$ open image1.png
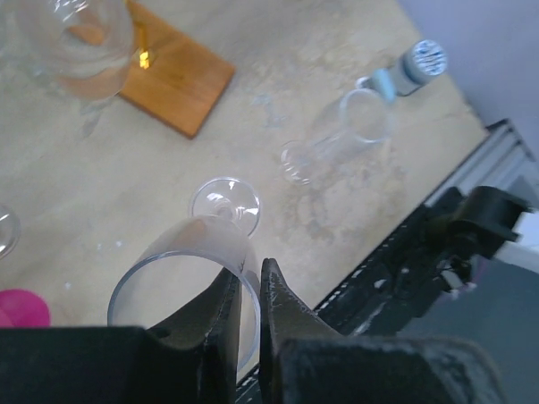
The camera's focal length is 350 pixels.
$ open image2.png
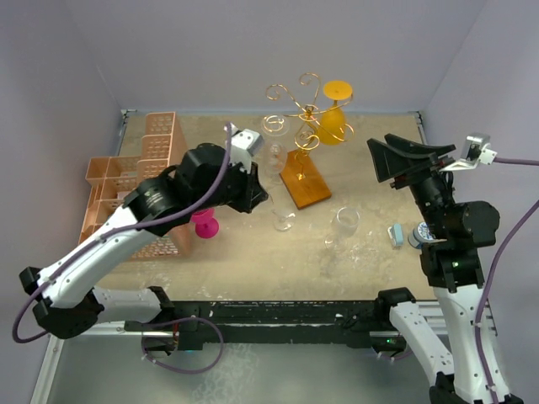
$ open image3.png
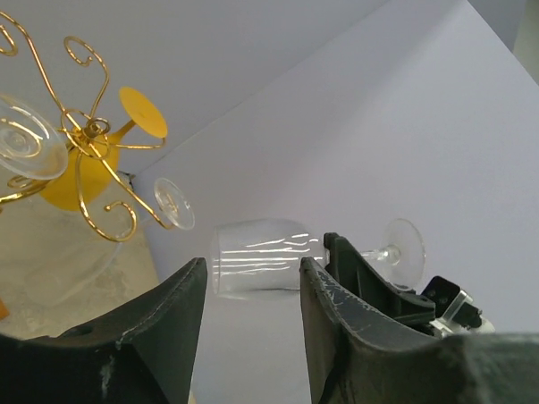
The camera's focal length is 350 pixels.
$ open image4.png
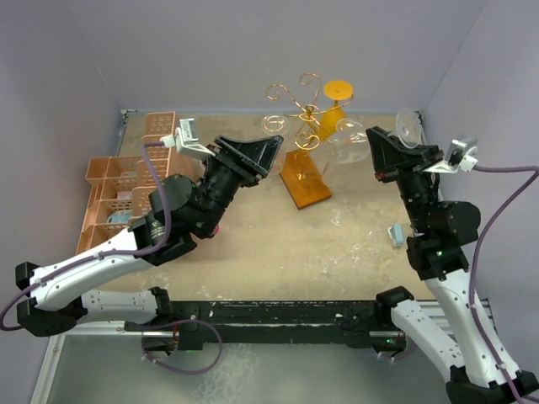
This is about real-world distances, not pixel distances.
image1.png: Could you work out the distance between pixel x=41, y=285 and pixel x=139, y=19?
Approx. 356 mm
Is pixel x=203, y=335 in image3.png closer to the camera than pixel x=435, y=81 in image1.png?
Nope
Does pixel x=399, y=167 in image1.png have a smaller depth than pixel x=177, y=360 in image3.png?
Nope
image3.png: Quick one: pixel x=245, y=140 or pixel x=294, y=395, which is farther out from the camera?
Pixel x=245, y=140
